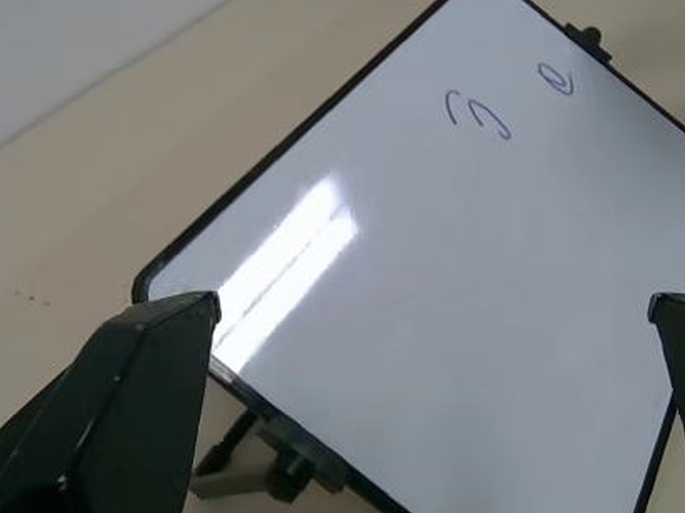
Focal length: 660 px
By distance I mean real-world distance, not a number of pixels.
Straight-line distance, the spot at (320,360) to the spot at (372,124): 4.1 inches.
Of the spot at (372,124) and the spot at (264,328), the more distant from the viewpoint is the spot at (372,124).
In camera coordinates, the spot at (587,70) has a depth of 13.4 inches.
Measured from the camera, the spot at (320,360) is 8.7 inches away.
From the look of it, the spot at (564,503) is 8.9 inches from the camera.
